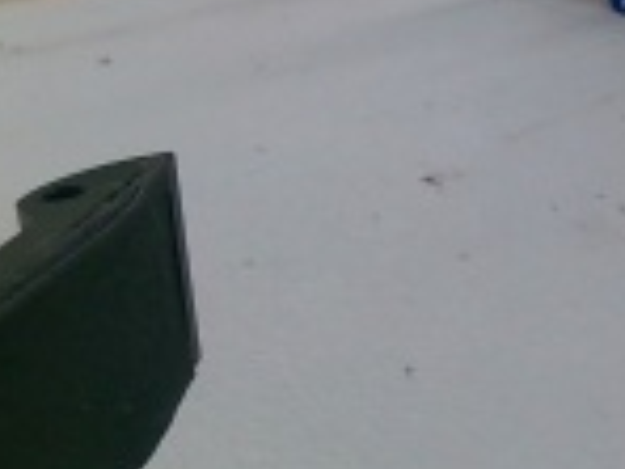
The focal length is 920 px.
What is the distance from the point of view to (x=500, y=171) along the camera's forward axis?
287 mm

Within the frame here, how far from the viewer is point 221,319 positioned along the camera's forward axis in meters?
0.229

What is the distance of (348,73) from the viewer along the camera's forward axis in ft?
1.183

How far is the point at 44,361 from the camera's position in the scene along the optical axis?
7.2 centimetres

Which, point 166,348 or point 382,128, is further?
point 382,128

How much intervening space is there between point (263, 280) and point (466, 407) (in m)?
0.068

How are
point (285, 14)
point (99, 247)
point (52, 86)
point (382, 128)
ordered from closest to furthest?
point (99, 247) < point (382, 128) < point (52, 86) < point (285, 14)

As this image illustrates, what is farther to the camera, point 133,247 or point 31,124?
point 31,124

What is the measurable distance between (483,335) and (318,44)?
0.671 ft

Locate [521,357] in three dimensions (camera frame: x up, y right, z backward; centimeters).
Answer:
(-2.8, 4.8, -20.8)

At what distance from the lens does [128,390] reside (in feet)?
0.278

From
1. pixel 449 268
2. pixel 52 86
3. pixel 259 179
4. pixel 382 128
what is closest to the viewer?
pixel 449 268

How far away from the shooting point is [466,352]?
0.696 feet

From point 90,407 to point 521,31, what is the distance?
35.6cm

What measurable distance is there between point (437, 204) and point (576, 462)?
107mm

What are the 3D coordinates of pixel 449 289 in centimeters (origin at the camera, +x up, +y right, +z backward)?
(-1.4, 3.5, -23.3)

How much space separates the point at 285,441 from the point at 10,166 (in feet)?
0.491

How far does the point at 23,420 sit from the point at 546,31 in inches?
14.49

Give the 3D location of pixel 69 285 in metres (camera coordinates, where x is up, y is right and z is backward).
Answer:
(-0.004, -0.018, -0.076)

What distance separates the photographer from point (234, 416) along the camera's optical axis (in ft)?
0.656

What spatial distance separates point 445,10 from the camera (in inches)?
16.89

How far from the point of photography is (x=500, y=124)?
31.6 centimetres

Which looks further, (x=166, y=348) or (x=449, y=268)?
(x=449, y=268)
